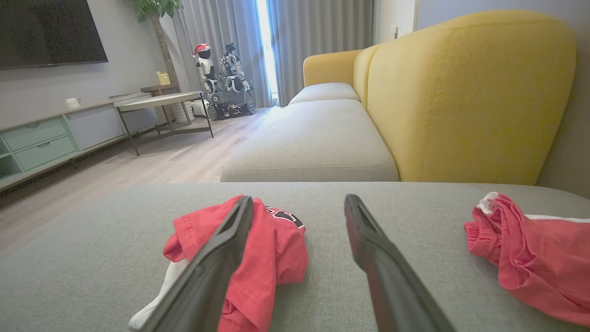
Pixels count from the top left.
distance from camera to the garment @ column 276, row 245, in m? 0.23 metres.
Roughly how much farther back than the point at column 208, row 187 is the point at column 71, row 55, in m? 1.51 metres.
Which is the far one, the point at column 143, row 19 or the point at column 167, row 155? The point at column 143, row 19.
